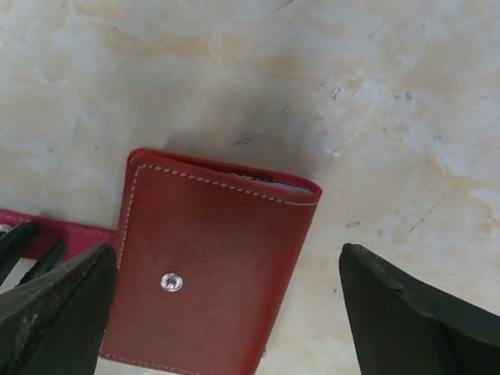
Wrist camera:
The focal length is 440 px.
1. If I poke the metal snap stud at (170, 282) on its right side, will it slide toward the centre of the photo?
no
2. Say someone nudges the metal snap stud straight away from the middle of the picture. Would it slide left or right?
left
